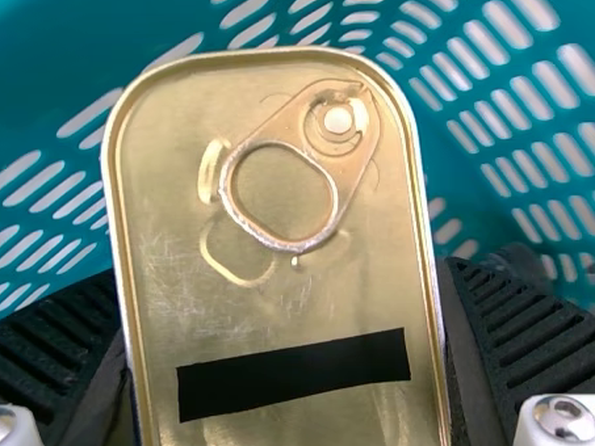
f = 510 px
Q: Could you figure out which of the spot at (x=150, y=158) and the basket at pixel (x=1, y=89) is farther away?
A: basket at pixel (x=1, y=89)
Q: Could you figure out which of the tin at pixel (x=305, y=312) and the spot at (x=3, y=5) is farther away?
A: spot at (x=3, y=5)
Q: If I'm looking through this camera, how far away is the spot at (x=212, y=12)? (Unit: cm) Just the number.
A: 17.4
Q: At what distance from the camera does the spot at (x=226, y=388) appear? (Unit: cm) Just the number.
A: 9.3
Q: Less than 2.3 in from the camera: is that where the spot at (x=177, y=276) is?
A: Nope
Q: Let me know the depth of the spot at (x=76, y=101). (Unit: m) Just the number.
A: 0.166
